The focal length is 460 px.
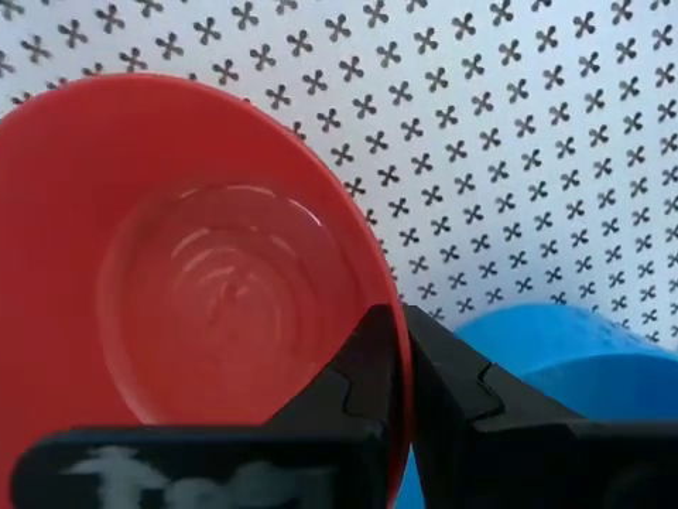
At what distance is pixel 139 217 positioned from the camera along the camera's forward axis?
0.475 feet

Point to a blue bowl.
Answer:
(589, 361)

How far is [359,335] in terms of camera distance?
0.289ft

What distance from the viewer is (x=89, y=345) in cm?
14.9

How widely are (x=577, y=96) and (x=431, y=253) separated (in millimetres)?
68

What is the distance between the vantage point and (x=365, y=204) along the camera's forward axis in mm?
152

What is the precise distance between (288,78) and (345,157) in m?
0.029

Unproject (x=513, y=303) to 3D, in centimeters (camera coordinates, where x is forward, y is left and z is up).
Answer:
(17.2, -6.6, -1.8)

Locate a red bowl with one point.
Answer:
[153, 283]

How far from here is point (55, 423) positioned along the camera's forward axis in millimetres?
137

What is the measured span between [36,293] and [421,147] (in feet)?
0.403

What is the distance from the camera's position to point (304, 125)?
0.140 metres

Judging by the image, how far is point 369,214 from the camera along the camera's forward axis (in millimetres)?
154

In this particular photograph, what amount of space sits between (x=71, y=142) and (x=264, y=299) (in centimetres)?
6.8

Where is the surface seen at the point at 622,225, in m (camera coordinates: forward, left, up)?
(0.159, -0.102, 0.010)

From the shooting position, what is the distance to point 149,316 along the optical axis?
0.153 metres

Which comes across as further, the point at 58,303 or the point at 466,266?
the point at 466,266

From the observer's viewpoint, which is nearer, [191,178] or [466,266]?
[191,178]

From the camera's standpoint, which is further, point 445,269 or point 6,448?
point 445,269
